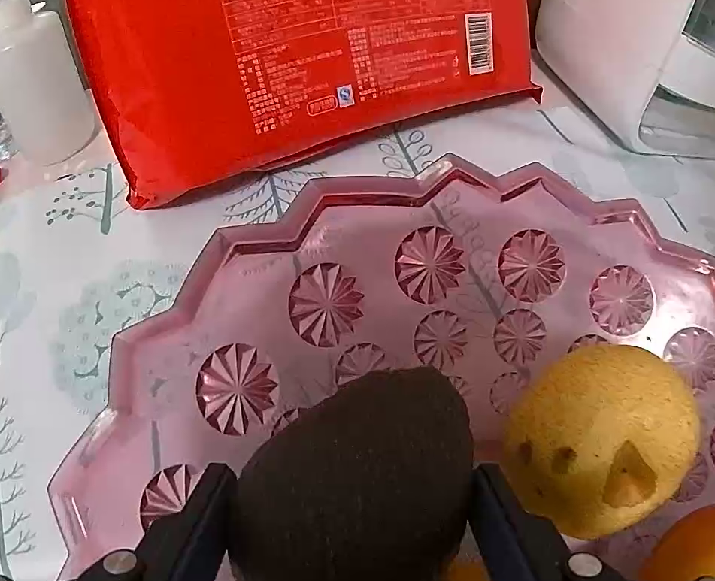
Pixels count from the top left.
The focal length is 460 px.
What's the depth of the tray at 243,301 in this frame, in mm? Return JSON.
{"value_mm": 145}
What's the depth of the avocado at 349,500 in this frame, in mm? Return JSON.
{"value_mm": 87}
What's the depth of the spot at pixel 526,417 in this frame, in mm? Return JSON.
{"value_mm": 138}
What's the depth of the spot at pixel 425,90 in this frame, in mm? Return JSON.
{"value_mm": 257}
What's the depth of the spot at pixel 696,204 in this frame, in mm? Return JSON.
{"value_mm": 289}
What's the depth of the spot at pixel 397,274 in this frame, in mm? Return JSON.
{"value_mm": 173}
